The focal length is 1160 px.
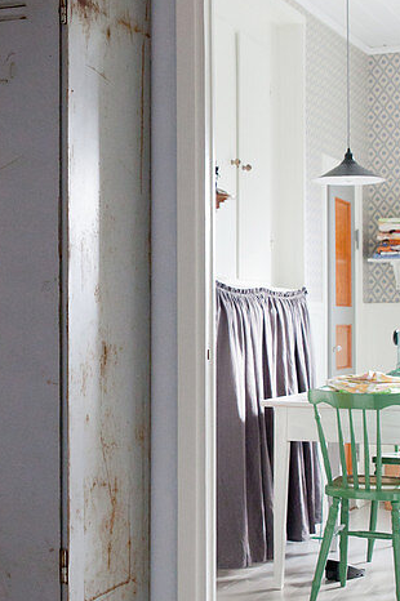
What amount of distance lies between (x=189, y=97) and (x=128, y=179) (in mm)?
302

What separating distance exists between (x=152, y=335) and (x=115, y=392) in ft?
0.96

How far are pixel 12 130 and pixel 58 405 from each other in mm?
689

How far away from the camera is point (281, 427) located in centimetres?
490

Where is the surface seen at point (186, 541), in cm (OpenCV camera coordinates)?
(-4, 67, 323)

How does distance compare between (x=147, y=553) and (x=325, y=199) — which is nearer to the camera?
(x=147, y=553)

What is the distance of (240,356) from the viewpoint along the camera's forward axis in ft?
16.6

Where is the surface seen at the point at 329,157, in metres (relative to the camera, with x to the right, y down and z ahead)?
(0.72, -0.80, 6.63)

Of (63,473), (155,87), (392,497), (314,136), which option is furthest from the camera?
(314,136)

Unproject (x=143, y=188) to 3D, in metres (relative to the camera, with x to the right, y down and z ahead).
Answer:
(-0.16, -0.31, 3.26)

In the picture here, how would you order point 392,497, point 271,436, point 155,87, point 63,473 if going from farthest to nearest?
point 271,436
point 392,497
point 155,87
point 63,473

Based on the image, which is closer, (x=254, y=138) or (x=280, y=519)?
(x=280, y=519)

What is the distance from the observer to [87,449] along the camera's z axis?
9.49ft

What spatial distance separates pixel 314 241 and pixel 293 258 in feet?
1.11

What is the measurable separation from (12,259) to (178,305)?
23.1 inches

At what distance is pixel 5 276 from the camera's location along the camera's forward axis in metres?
2.87

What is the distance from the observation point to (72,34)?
2.84 meters

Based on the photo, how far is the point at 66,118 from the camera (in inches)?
111

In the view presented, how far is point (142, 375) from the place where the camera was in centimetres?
323

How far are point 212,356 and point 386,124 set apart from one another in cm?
433

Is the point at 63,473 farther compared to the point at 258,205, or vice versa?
the point at 258,205

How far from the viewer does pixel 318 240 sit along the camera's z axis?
21.2 feet

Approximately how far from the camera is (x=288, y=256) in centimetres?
610
